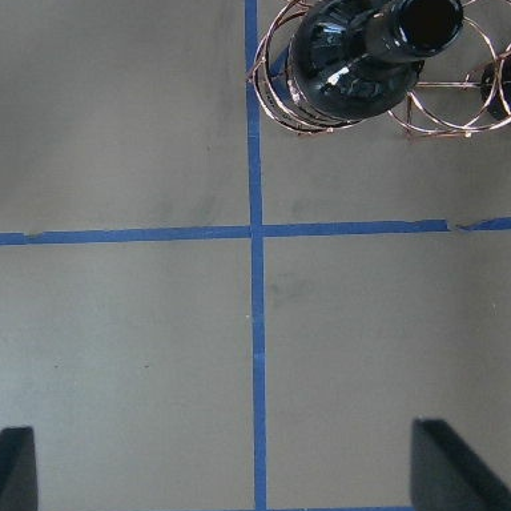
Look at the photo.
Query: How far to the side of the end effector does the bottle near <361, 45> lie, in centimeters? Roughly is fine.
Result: About 8 centimetres to the right, I think.
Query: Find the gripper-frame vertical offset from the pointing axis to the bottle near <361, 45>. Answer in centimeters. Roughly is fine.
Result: It's 12 centimetres up in the gripper's frame.
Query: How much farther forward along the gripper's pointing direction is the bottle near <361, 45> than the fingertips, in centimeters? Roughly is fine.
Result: About 14 centimetres, forward only.
